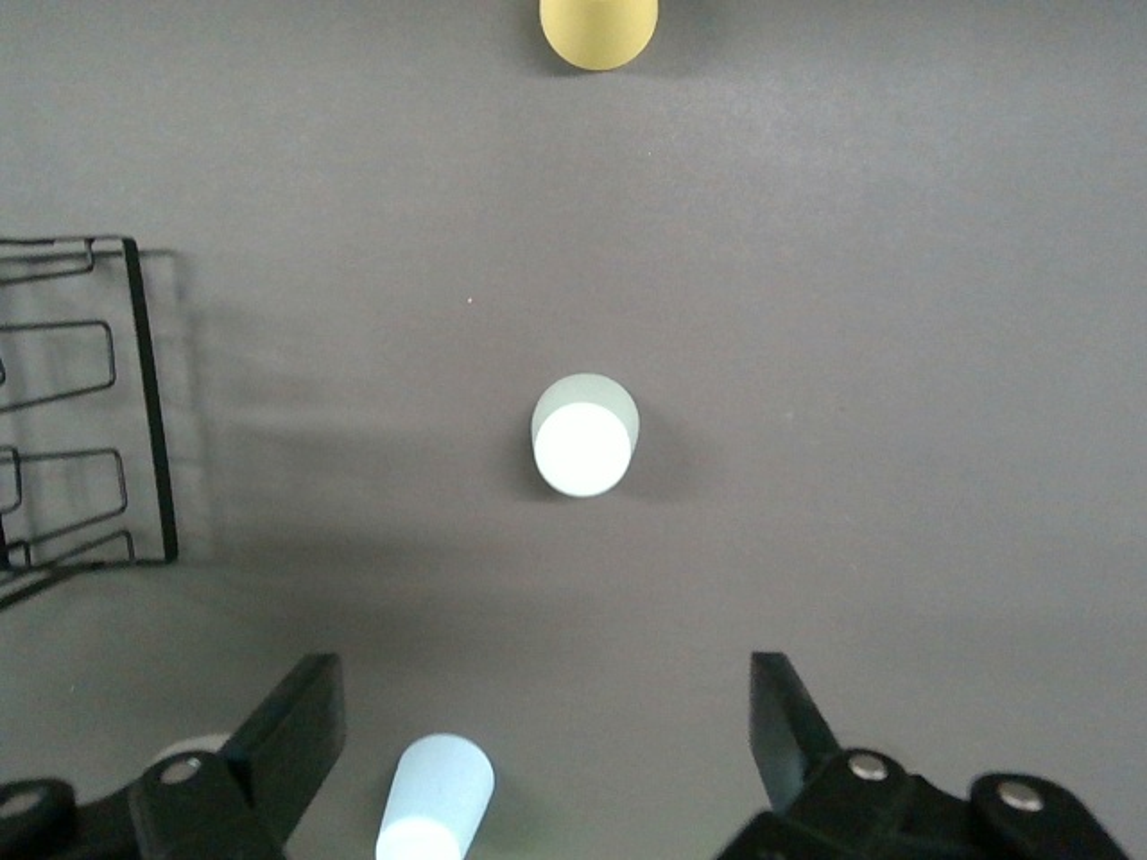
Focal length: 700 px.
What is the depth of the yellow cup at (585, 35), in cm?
43.8
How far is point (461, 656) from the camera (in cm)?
52.4
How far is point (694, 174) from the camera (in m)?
0.463
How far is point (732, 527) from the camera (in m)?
0.503
